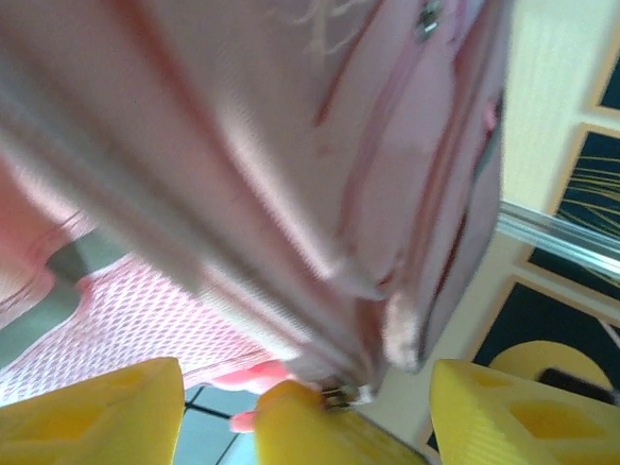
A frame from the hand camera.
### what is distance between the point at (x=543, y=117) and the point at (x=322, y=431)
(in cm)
About 59.2 centimetres.

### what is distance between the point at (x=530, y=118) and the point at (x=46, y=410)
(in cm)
About 65.5 centimetres.

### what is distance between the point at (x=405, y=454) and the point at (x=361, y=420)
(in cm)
About 1.8 centimetres.

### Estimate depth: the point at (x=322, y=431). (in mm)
About 119 millimetres.

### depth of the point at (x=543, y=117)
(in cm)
About 57.3 centimetres.

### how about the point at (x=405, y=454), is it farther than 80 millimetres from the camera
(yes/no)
Yes.

